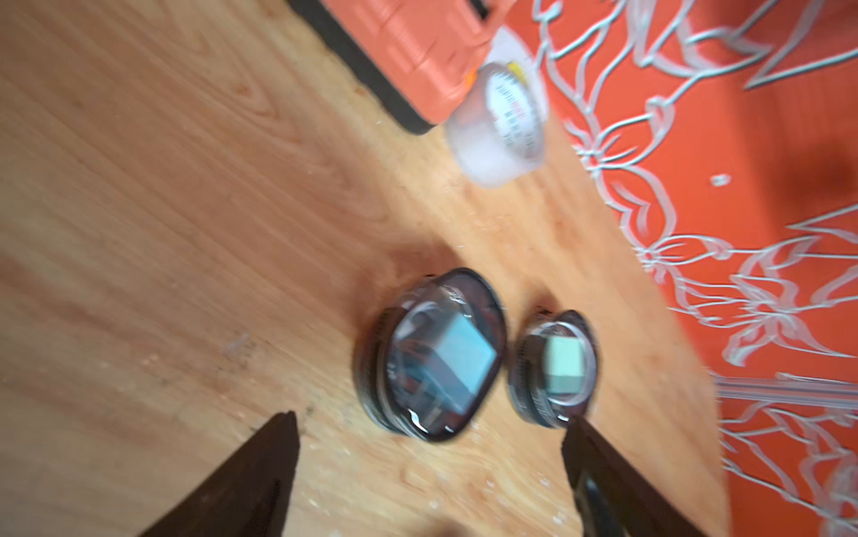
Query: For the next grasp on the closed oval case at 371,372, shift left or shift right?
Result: Left.
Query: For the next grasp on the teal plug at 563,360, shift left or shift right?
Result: Right.
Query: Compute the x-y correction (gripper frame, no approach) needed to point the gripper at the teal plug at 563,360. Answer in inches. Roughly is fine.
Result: Right: 5 inches, down: 4 inches.
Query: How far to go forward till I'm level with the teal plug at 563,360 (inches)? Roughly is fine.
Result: 5 inches.
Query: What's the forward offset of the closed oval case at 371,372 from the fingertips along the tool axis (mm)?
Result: 60 millimeters.
